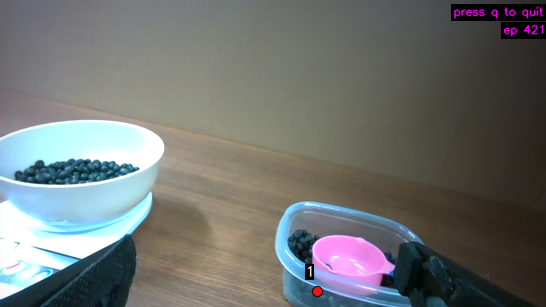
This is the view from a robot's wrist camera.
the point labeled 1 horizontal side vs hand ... right
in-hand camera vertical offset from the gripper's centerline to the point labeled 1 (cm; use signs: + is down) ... 15
